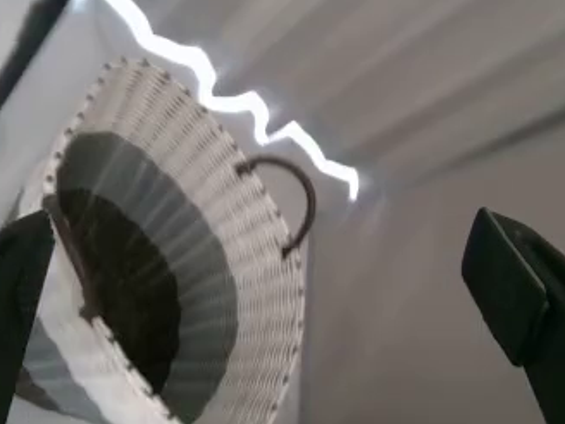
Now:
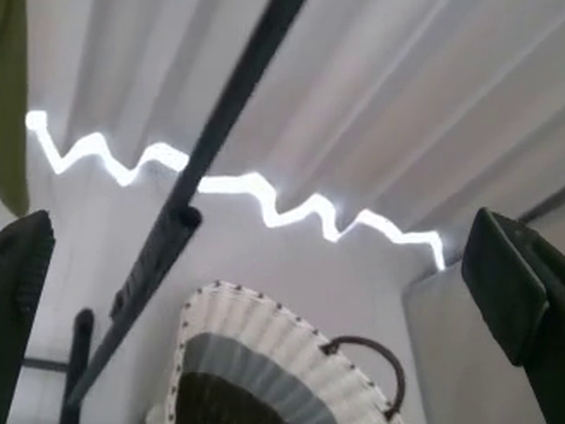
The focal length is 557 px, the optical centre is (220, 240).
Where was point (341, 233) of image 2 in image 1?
[270, 139]
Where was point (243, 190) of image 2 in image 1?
[185, 62]
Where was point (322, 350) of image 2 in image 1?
[236, 171]
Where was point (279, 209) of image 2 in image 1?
[216, 92]
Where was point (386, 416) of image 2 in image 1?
[283, 252]
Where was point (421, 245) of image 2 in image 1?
[341, 181]
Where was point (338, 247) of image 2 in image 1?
[261, 152]
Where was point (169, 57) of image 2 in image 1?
out of view
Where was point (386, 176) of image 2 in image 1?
[329, 89]
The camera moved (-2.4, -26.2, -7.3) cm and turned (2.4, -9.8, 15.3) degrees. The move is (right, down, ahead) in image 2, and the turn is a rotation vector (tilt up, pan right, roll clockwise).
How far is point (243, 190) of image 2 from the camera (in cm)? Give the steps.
Same point in image 1: (185, 62)
Lens distortion: small
Corrected for the turn = (185, 62) rotated by (-2.4, 9.8, -15.3) degrees = (237, 90)
Disparity in y = 90 - 190 = -100 px
Pixels from centre = 90 - 240 = -150 px
Depth = (focal length × move down - pixels from centre × move ahead) / disparity = (557 × (-26.2) - (-150) × (-7.3)) / (-100) = (-14593.4 - 1095) / (-100) = -15688.4 / (-100) = 156.9 cm
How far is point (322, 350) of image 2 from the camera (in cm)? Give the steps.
Same point in image 1: (236, 171)
Lens distortion: small
Corrected for the turn = (236, 171) rotated by (-2.4, 9.8, -15.3) degrees = (315, 179)
Disparity in y = 179 - 350 = -171 px
Pixels from centre = 179 - 240 = -61 px
Depth = (focal length × move down - pixels from centre × move ahead) / disparity = (557 × (-26.2) - (-61) × (-7.3)) / (-171) = (-14593.4 - 445.3) / (-171) = -15038.7 / (-171) = 87.9 cm
